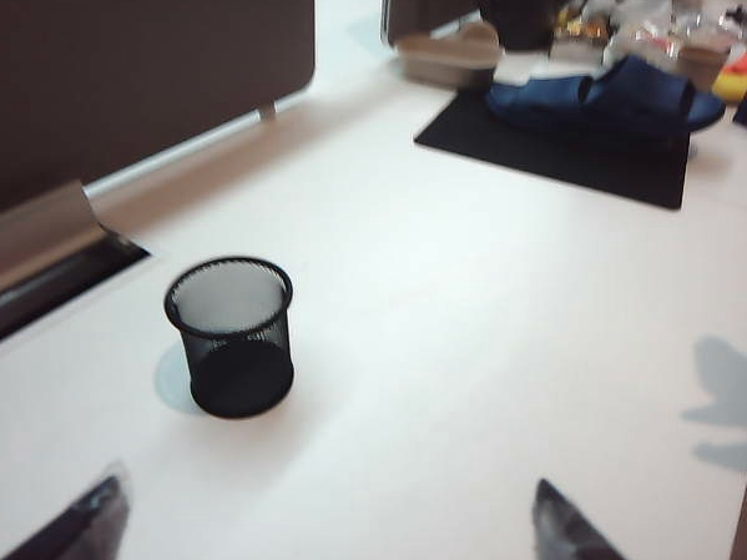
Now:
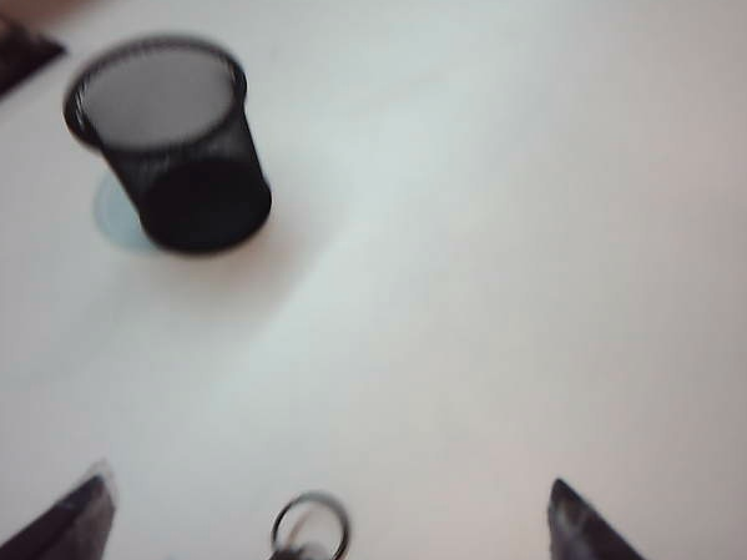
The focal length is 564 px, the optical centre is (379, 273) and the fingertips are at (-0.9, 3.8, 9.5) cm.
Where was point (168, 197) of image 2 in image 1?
[217, 368]
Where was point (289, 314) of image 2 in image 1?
[302, 466]
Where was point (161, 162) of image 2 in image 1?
[219, 342]
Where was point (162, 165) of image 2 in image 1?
[219, 344]
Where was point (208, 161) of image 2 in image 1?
[251, 342]
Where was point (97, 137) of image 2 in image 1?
[179, 320]
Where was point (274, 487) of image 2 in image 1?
out of view
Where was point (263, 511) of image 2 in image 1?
out of view
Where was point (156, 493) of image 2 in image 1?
out of view
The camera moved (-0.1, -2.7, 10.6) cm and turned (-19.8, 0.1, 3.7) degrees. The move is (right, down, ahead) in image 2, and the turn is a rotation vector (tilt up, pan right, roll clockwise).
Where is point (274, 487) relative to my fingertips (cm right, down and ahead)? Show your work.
Match in image 1: out of view, so can't triangulate
Depth: about 28.3 cm
Right of the camera = (x - centre x) * depth / focal length = (274 - 379) * 28.3 / 564 = -5.3 cm
Down from the camera = (y - centre y) * depth / focal length = (487 - 273) * 28.3 / 564 = 10.7 cm
From the fingertips = (right, down, depth) - fingertips = (-5.3, 10.7, 28.3) - (-0.9, 3.8, 9.5) = (-4.4, 6.9, 18.8) cm
Between the fingers? no
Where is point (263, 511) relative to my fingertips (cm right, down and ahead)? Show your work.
Match in image 1: out of view, so can't triangulate
Depth: about 27.7 cm
Right of the camera = (x - centre x) * depth / focal length = (263 - 379) * 27.7 / 564 = -5.7 cm
Down from the camera = (y - centre y) * depth / focal length = (511 - 273) * 27.7 / 564 = 11.7 cm
From the fingertips = (right, down, depth) - fingertips = (-5.7, 11.7, 27.7) - (-0.9, 3.8, 9.5) = (-4.8, 7.9, 18.2) cm
Between the fingers? no
